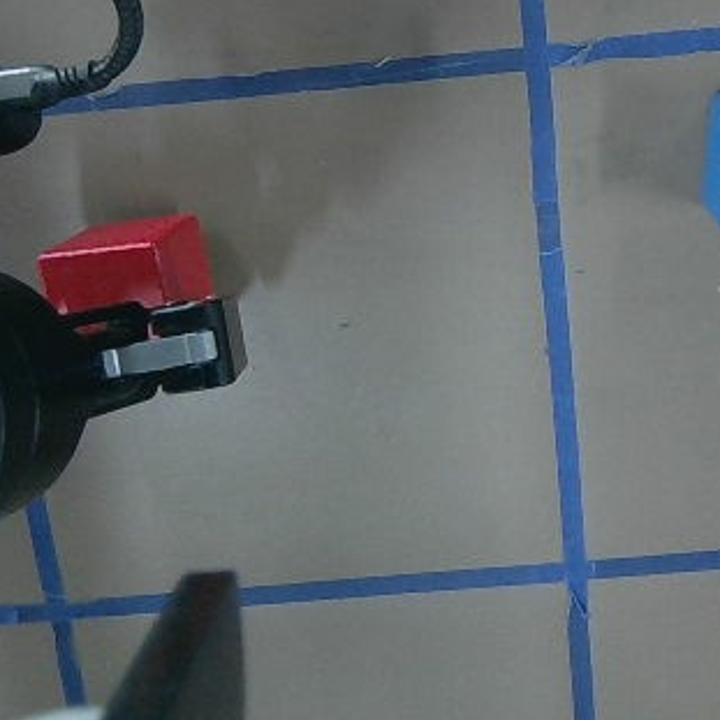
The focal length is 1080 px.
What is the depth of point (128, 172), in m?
0.458
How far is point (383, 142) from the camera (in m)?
0.453
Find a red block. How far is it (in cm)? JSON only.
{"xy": [149, 260], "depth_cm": 40.8}
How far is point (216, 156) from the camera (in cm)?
45.6
